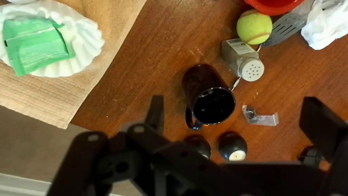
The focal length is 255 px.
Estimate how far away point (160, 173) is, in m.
0.09
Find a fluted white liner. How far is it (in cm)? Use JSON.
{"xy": [86, 37], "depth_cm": 42.4}
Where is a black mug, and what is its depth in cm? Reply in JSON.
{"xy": [202, 82], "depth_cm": 46.3}
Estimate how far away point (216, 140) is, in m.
0.64
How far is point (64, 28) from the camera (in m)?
0.43
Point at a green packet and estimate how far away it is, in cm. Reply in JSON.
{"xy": [36, 47], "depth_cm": 40.1}
